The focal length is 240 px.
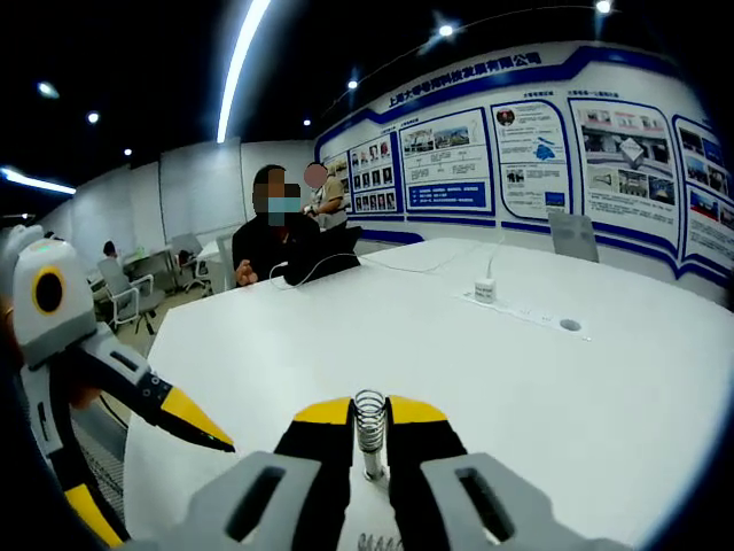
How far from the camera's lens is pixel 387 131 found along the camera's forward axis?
2691 millimetres

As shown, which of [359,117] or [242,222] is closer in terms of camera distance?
[359,117]

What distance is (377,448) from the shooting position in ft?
0.407

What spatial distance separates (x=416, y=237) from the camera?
2.912 metres

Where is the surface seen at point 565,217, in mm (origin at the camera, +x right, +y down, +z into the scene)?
(1070, -365, 969)

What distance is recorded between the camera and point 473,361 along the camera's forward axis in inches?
10.31

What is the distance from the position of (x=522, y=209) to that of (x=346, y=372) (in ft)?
6.960

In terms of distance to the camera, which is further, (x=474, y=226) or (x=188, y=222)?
(x=188, y=222)

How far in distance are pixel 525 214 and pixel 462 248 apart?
1.384 metres

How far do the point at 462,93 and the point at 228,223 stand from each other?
4.166 metres

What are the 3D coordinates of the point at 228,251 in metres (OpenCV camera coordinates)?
(-0.789, -0.177, 1.162)

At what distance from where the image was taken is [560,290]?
41.7cm

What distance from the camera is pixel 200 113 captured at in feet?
7.657

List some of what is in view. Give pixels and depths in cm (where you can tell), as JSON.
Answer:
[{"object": "spring", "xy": [367, 421]}, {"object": "table", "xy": [310, 333], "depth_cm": 36.1}, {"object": "pin", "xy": [369, 466], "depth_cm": 13.2}]

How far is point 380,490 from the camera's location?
4.96 inches

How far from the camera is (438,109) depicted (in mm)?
2002

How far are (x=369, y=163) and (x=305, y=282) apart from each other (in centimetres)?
306.6

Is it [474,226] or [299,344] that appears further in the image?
[474,226]
